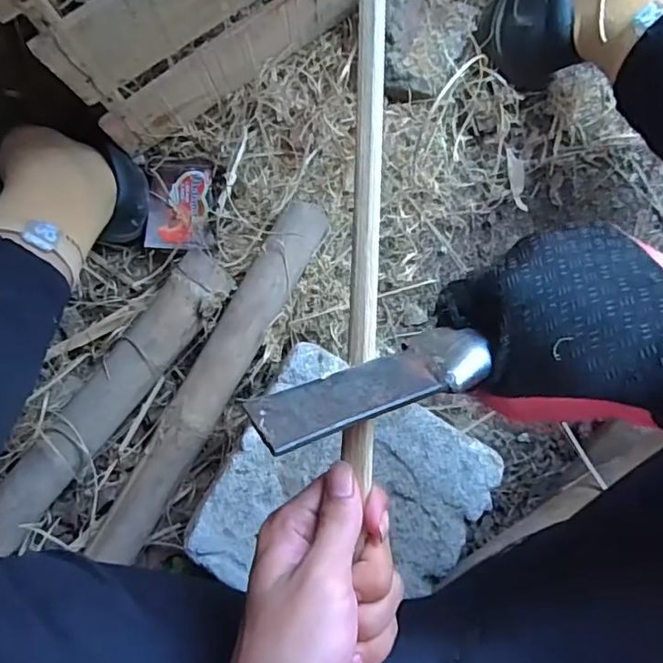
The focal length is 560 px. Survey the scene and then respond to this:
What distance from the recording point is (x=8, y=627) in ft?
0.80

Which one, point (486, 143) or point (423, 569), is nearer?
point (423, 569)

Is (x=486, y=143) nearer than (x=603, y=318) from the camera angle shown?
No

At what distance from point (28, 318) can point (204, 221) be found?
21.5 cm

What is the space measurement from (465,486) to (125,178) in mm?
402

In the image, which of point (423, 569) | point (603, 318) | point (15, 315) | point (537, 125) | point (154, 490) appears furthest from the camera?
point (537, 125)

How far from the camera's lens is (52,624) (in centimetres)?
25.4

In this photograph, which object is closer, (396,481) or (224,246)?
(396,481)

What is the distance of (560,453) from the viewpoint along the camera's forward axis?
55.2 cm

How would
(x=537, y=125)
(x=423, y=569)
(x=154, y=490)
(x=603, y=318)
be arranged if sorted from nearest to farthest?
(x=603, y=318), (x=423, y=569), (x=154, y=490), (x=537, y=125)

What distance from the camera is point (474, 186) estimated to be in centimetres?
55.1

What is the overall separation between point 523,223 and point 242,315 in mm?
287

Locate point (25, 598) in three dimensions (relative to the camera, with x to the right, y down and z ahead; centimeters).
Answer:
(-14.8, 12.9, 25.8)

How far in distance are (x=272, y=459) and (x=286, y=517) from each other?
0.528ft

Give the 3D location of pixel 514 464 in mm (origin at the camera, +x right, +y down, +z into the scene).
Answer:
(173, 127, 555)

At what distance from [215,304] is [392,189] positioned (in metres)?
0.20

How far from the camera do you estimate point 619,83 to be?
1.537 ft

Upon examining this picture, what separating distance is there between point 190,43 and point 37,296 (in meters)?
0.23

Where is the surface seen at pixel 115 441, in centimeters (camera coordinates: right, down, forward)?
(-21.8, 11.0, 54.2)

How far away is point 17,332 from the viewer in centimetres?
36.1

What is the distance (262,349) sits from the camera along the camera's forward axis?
1.752ft

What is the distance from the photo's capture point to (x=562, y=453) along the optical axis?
0.55m

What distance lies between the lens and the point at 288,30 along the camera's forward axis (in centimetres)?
50.5
